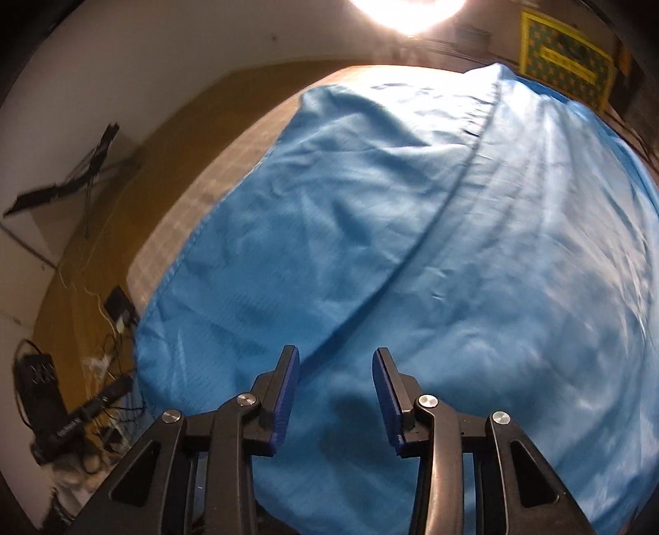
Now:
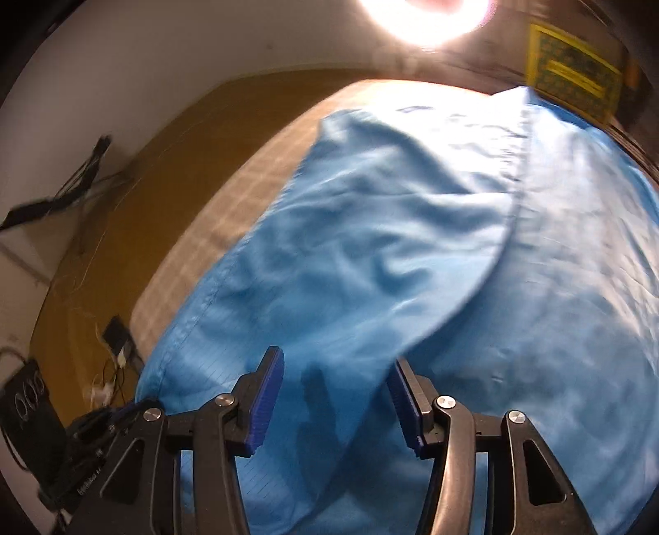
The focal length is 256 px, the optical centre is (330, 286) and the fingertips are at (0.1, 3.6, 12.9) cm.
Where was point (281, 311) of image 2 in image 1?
[252, 244]
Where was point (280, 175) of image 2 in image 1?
[264, 144]
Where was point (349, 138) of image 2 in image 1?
[325, 109]
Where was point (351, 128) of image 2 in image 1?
[328, 100]
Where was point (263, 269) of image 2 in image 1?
[237, 212]
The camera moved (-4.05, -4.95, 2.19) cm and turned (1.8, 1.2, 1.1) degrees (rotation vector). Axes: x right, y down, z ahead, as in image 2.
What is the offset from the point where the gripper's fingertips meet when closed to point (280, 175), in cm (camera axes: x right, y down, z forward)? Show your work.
In image 1: (264, 144)
Lens distortion: too large to triangulate
Depth by eye ≈ 29.1 cm
Right of the camera ≈ -6.2 cm
Down from the camera ≈ -13.8 cm
From the fingertips = (right, down, depth) - fingertips = (-6.2, -13.8, 29.1) - (0.1, 3.6, 12.9) = (-6.3, -17.4, 16.2) cm
Between the fingers? no
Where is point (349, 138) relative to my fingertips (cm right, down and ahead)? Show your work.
In image 1: (325, 109)
Lens distortion: too large to triangulate
Depth by eye ≈ 26.5 cm
Right of the camera ≈ 2.2 cm
Down from the camera ≈ -17.5 cm
From the fingertips = (right, down, depth) - fingertips = (2.2, -17.5, 26.5) - (0.1, 3.6, 12.9) = (2.1, -21.1, 13.6) cm
Between the fingers? no
